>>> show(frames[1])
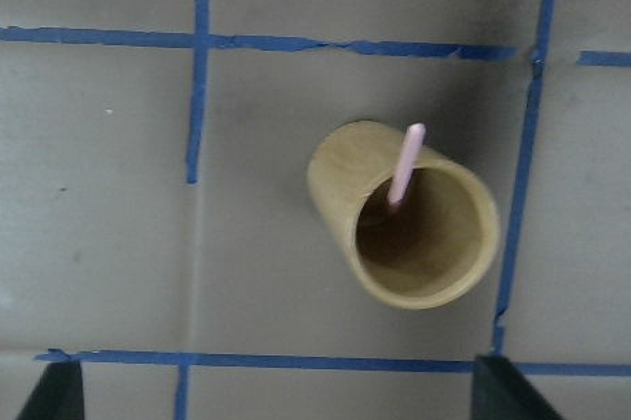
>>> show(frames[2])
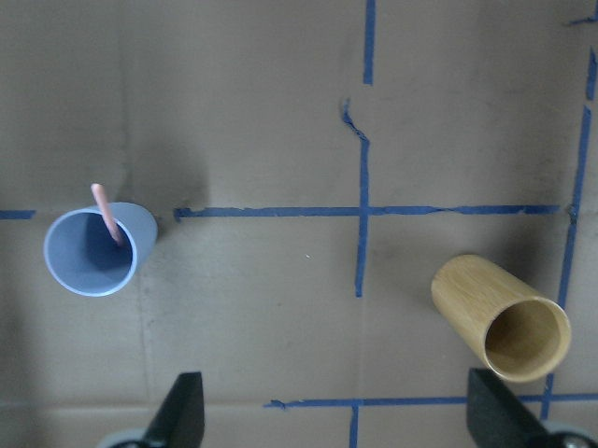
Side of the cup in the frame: left.
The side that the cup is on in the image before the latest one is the right.
